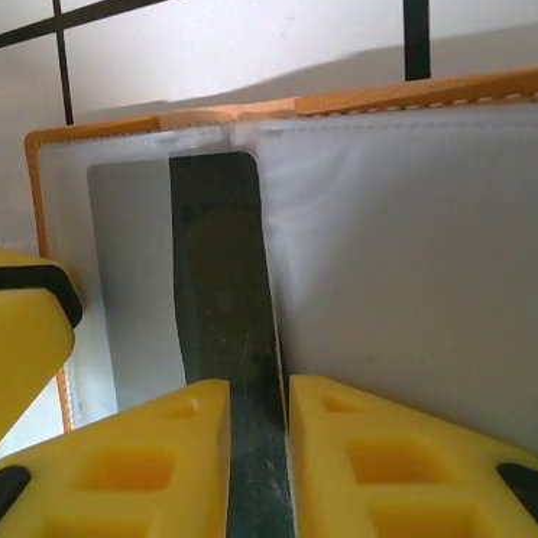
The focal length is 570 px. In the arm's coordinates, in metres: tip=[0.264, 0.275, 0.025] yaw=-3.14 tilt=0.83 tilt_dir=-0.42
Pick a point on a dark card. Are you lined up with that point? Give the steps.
Dark card: at (221, 263)
Where the gripper would land if lowered vertically: (265, 405)
Error right in the picture ≈ -0.010 m
Error up in the picture ≈ 0.023 m
Picture right, in the arm's axes = (cos(yaw), sin(yaw)) = (cos(-3.14), sin(-3.14)) = (-1.000, -0.002)
Picture up, in the arm's axes = (-sin(yaw), cos(yaw)) = (0.002, -1.000)
Move = error right × picture right + error up × picture up = -0.010 × (-1.000, -0.002) + 0.023 × (0.002, -1.000) = (0.010, -0.023) m
New position = tip + move = (0.264, 0.275) + (0.010, -0.023) = (0.274, 0.252) m
Distance to move = √(0.010² + (-0.023)²) = 0.025 m
Lined up (within 0.02 m)? 0.025 ≥ 0.02, so no
